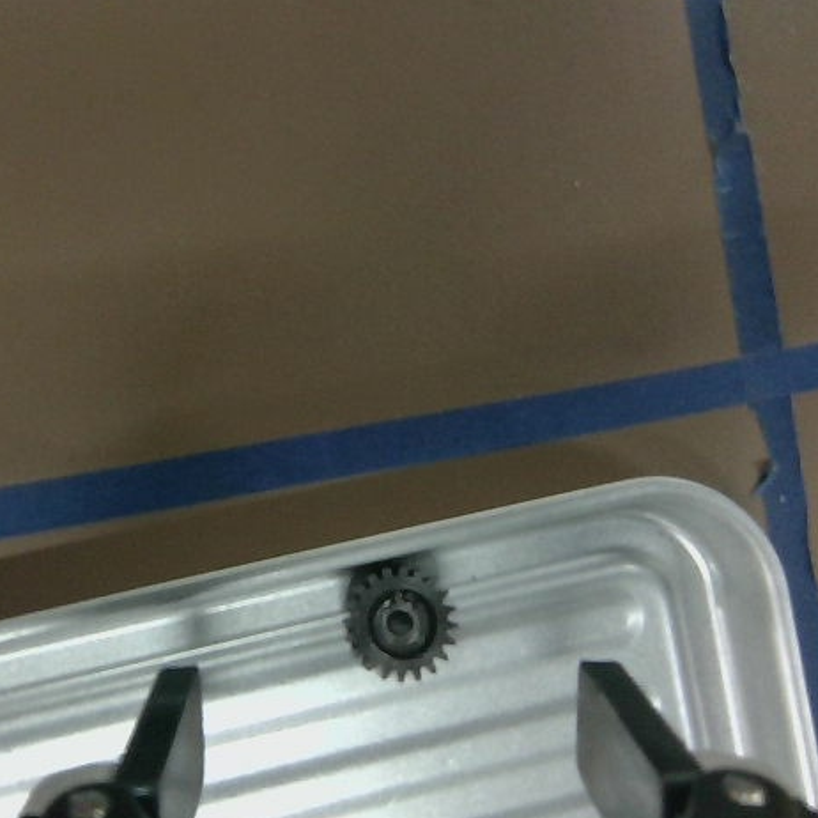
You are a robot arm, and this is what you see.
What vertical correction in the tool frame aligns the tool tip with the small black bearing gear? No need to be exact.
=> Up by 16 mm.
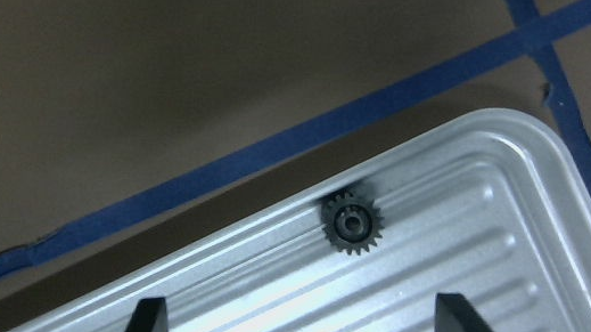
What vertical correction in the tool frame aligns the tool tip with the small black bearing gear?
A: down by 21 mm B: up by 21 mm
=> B
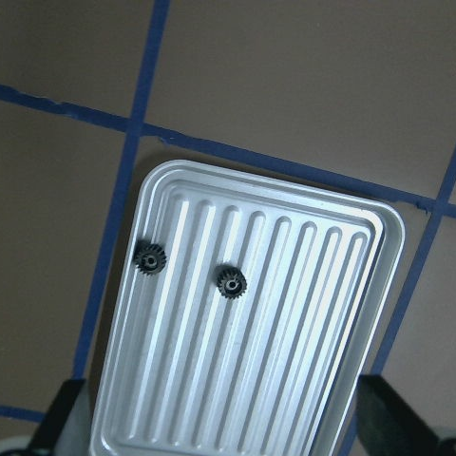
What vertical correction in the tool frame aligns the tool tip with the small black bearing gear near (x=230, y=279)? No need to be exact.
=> Up by 1 mm.
